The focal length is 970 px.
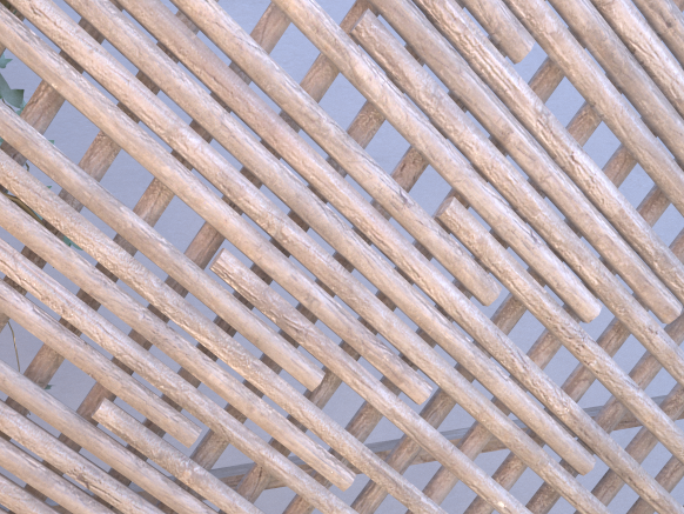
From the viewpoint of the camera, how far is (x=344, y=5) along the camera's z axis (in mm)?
2677

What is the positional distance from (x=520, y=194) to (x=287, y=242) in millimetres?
317

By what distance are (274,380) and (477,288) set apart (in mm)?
302

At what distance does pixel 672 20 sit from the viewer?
4.75 feet

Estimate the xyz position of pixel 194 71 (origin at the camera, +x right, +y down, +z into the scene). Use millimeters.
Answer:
(-170, -195, 1289)

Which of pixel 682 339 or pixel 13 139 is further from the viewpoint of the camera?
pixel 682 339

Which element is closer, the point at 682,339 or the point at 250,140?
the point at 250,140

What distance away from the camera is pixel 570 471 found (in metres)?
1.50

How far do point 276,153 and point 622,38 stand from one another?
47 cm

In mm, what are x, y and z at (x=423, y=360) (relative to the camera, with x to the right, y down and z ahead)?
(111, 132, 1366)

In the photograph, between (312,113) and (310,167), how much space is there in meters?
0.06

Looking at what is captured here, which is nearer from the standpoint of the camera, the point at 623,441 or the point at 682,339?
the point at 682,339

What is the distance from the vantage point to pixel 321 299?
4.35ft

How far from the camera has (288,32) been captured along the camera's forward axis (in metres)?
2.66

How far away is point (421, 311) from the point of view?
1.36 metres

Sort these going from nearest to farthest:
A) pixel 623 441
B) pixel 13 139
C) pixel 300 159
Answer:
pixel 13 139 → pixel 300 159 → pixel 623 441

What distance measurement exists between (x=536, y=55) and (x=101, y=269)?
1.70 meters

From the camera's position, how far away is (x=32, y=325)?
4.04 feet

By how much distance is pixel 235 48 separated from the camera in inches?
51.1

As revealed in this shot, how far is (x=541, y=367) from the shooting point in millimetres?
1481

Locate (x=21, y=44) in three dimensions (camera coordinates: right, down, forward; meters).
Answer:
(-0.35, -0.21, 1.23)

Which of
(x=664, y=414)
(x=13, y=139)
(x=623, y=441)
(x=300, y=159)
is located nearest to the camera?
(x=13, y=139)

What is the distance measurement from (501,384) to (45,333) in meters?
0.61
